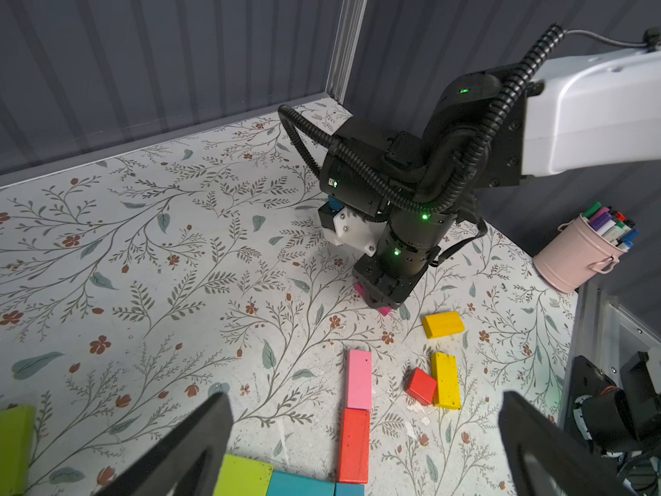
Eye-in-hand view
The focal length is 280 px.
How far does the hand have to reach forward to get level with the pale pink block at (x=359, y=358)? 180 mm.
